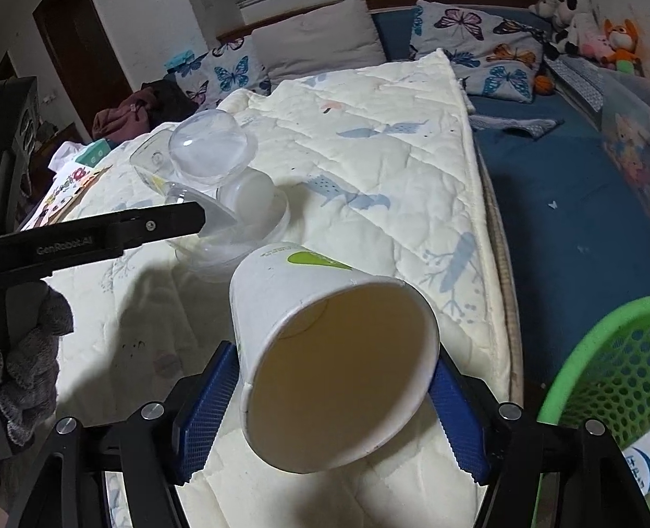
Q: camera to the quilt at (379, 161) longer than camera to the spot at (399, 36)? It may not be in the frame, in which case answer 'unknown'.
A: no
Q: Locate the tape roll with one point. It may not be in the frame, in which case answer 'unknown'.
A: unknown
